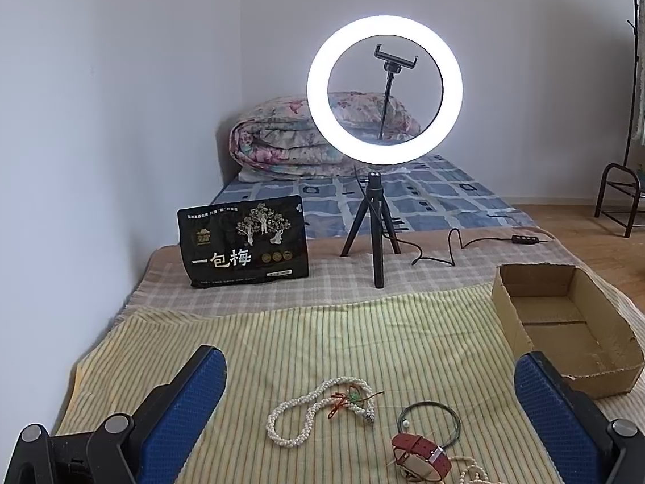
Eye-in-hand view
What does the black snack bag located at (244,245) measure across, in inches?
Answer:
5.8 in.
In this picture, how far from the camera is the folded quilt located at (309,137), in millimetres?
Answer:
1275 mm.
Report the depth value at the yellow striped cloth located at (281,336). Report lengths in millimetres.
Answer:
493 mm.
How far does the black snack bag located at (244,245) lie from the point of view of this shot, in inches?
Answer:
23.9 in.
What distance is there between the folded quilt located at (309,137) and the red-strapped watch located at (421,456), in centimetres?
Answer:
120.5 cm.
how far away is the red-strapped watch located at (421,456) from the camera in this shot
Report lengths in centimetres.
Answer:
27.6 cm.
